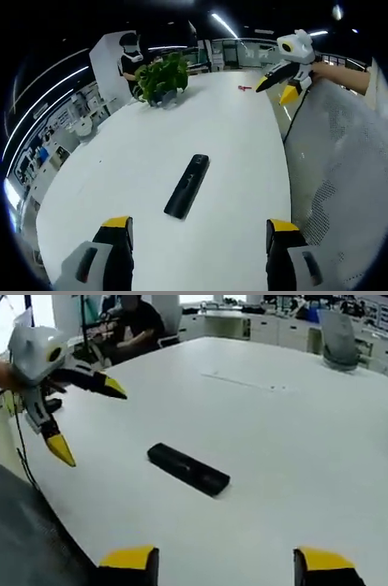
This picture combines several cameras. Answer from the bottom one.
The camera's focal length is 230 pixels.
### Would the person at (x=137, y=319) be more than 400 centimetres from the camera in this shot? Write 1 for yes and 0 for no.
0

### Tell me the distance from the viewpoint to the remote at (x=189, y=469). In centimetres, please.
34.8

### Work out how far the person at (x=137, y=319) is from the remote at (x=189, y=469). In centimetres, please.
222.3

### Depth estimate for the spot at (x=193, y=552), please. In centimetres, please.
24.9

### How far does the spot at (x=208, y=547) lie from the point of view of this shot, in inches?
10.0

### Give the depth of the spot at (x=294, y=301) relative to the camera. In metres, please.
4.121

